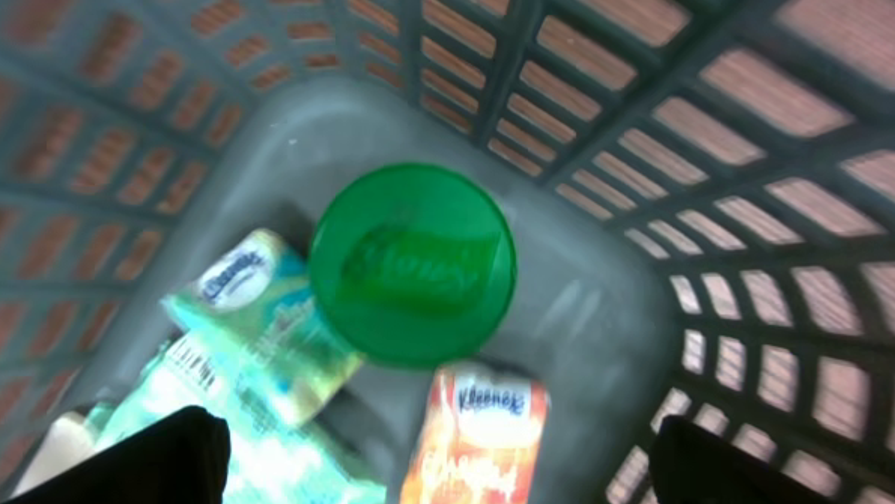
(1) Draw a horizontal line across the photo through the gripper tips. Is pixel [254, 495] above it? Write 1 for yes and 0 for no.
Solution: 0
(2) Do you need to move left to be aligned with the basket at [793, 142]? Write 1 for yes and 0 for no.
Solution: 0
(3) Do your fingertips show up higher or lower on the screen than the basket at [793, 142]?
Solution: lower
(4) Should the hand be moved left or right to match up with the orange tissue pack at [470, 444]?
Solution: right
